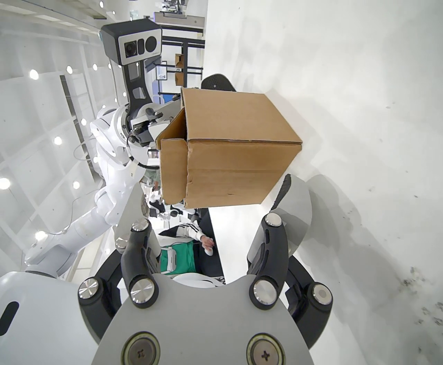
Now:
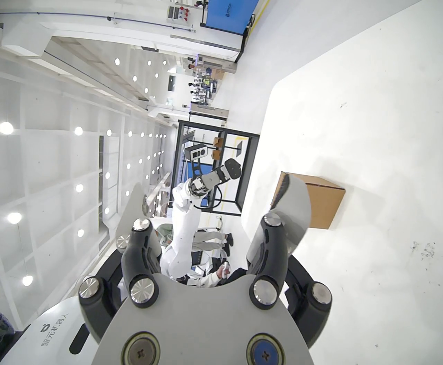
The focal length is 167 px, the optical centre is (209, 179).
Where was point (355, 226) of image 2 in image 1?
hidden
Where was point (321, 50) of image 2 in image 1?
out of view
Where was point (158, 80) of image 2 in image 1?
out of view
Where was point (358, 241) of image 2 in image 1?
hidden
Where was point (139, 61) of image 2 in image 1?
out of view
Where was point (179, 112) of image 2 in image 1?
hidden
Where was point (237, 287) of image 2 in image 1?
on the gripper
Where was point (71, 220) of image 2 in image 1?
[63, 174]
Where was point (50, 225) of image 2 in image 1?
[42, 182]
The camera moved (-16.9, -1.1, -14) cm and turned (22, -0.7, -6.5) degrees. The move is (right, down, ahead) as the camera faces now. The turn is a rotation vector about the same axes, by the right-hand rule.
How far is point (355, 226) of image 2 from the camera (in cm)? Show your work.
Same point in image 1: hidden, so can't triangulate
Estimated depth ≈ 25.0 cm
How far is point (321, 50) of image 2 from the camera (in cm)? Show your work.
Same point in image 1: out of view, so can't triangulate
Estimated depth ≈ 137.2 cm
